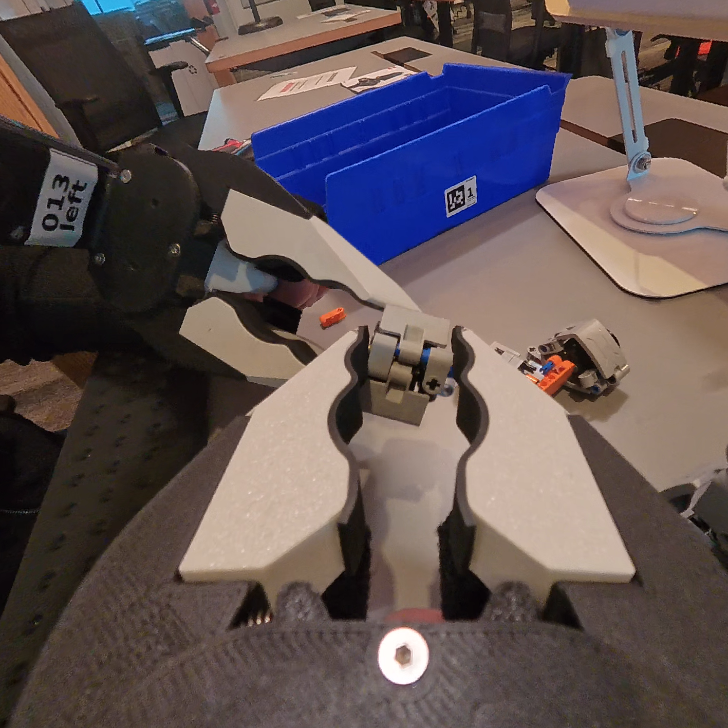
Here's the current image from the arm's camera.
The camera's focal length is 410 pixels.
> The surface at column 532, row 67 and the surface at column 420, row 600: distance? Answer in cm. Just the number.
290.1
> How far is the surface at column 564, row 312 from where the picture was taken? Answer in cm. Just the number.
31.1
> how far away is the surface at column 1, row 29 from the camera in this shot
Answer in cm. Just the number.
192.6
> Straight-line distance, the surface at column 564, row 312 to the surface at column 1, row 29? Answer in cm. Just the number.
265.5
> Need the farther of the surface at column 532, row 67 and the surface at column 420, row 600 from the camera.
surface at column 532, row 67
